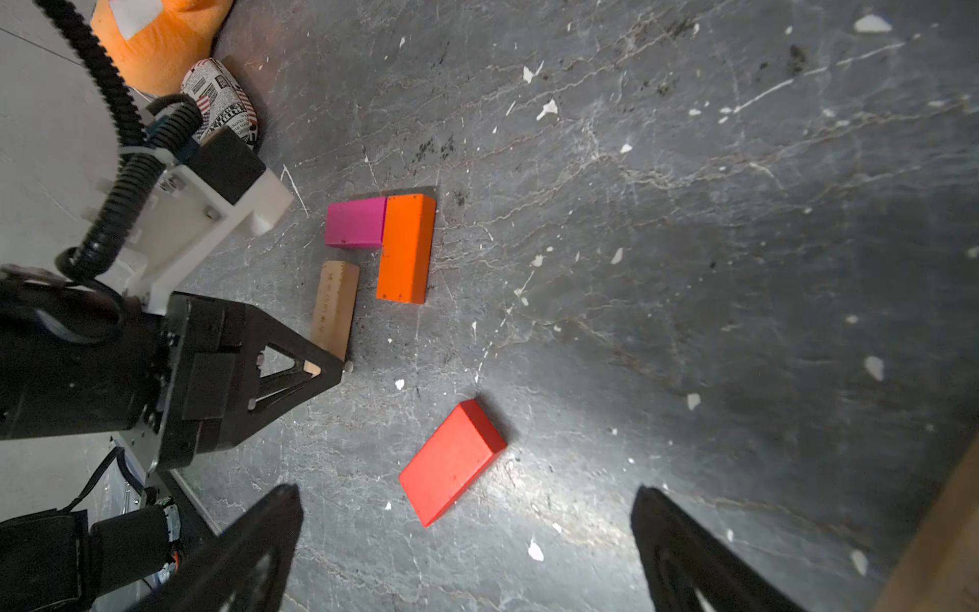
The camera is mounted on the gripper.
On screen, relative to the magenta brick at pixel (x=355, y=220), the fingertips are lower.
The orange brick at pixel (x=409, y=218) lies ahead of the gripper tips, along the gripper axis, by 0.14 m.
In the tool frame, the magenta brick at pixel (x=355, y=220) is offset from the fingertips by 0.08 m to the left, 0.03 m up and 0.17 m forward.
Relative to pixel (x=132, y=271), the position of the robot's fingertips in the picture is lower.
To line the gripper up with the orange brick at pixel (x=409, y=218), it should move 0.04 m to the left and 0.04 m up.
